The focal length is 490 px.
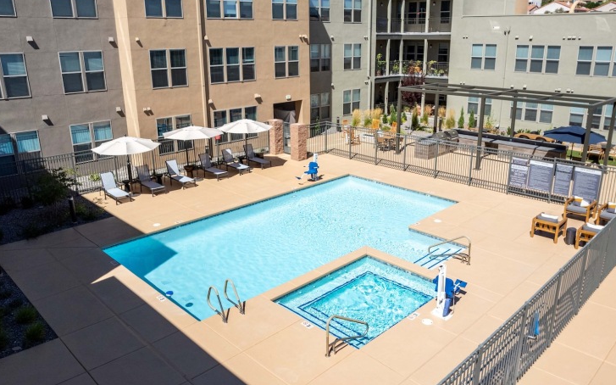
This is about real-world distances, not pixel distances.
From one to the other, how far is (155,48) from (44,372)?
51.3ft

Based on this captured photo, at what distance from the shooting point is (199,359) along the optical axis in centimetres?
982

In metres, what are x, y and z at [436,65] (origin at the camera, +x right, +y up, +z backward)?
(9.35, 9.19, -35.52)

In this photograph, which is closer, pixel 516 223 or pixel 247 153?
pixel 516 223

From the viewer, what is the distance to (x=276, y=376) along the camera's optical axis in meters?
9.27

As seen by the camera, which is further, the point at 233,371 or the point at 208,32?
the point at 208,32

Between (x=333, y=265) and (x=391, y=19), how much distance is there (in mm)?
26994

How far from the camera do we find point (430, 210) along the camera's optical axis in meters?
18.8

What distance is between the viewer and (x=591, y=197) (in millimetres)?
17041

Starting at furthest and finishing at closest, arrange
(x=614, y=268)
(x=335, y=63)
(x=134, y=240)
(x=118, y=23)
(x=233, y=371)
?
(x=335, y=63) → (x=118, y=23) → (x=134, y=240) → (x=614, y=268) → (x=233, y=371)

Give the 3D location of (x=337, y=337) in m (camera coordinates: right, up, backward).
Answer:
(0.66, -3.19, -10.88)

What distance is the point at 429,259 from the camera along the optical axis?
14.8 meters

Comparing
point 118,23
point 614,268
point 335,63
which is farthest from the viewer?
point 335,63

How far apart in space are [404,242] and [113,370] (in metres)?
9.58

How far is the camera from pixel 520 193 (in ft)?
63.4

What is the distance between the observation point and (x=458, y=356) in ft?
32.0

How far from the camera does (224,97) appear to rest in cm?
2447

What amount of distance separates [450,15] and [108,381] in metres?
33.3

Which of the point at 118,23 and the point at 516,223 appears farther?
the point at 118,23

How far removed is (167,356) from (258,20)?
1928 cm

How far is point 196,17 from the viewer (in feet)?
74.3

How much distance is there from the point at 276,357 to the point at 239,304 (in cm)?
210

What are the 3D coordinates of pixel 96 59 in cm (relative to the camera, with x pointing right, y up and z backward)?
(-895, 561, -2096)
